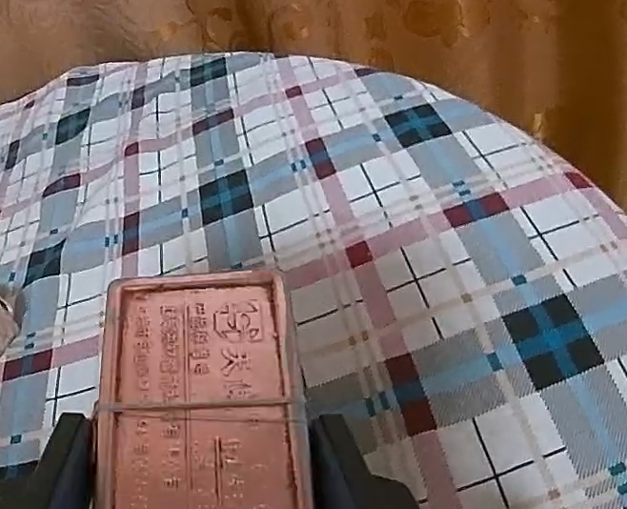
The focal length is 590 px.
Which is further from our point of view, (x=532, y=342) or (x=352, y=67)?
(x=352, y=67)

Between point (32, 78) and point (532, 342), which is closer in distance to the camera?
point (532, 342)

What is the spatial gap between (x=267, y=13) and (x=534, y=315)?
33.5cm

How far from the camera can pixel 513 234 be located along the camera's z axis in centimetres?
17.5

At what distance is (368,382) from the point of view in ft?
0.504

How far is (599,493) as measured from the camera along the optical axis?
114mm

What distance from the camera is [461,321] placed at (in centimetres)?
15.8

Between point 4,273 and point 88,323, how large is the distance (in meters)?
0.064

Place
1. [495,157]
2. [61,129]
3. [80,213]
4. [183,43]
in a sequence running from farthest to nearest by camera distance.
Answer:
1. [183,43]
2. [61,129]
3. [80,213]
4. [495,157]

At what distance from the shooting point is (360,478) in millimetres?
95

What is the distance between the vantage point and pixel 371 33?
0.511 m

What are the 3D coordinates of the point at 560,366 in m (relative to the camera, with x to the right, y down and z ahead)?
(0.065, 0.028, 0.141)

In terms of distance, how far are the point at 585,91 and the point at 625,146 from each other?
2.72 inches

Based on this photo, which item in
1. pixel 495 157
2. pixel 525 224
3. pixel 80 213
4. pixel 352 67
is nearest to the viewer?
pixel 525 224

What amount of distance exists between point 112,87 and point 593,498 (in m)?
0.311

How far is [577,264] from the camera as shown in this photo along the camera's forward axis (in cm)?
16.1

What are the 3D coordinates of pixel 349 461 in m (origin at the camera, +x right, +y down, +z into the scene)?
(0.007, 0.037, 0.100)

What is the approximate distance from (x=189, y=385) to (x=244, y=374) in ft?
0.037

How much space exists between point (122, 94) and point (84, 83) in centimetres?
4.8

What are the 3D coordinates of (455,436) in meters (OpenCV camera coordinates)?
(0.036, 0.043, 0.136)

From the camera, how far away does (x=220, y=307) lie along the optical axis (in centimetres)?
12.7

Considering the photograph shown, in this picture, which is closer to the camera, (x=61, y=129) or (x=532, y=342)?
(x=532, y=342)

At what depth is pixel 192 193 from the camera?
0.234 metres
